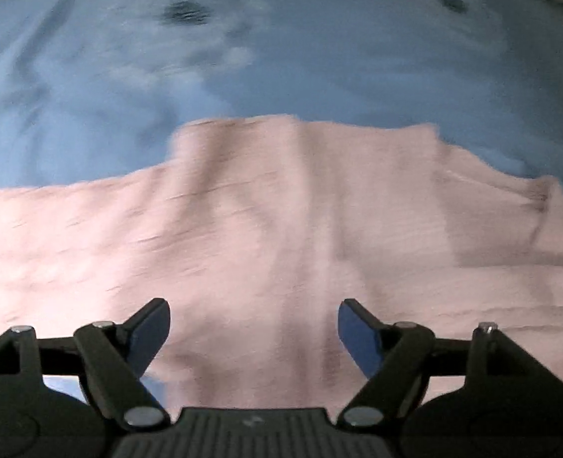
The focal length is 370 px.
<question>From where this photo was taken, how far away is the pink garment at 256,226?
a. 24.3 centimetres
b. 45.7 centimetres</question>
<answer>a</answer>
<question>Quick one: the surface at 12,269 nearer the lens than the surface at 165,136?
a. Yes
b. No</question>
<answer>a</answer>
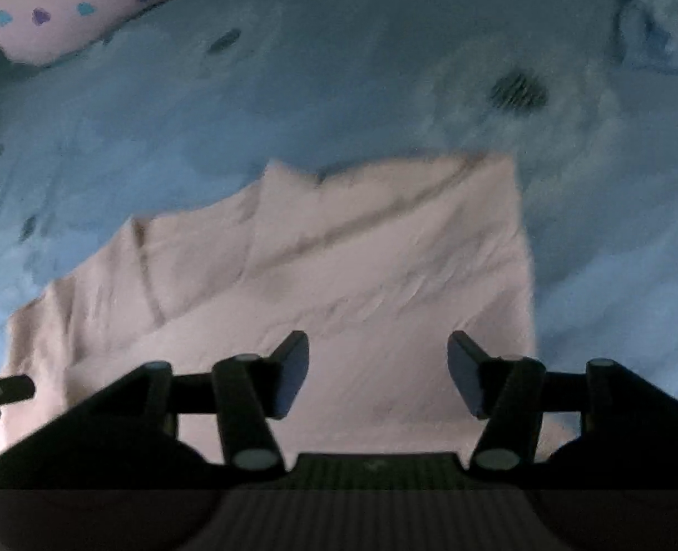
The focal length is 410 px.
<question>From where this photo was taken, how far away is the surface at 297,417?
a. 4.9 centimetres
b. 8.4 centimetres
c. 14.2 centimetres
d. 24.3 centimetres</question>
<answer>d</answer>
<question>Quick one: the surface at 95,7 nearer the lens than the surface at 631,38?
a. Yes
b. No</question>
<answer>b</answer>
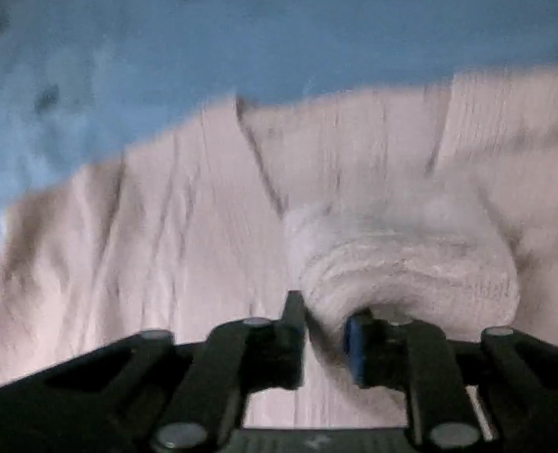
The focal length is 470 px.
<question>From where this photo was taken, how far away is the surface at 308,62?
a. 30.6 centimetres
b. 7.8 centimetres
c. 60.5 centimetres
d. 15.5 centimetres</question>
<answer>a</answer>
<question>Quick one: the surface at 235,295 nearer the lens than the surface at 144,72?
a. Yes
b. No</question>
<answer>a</answer>
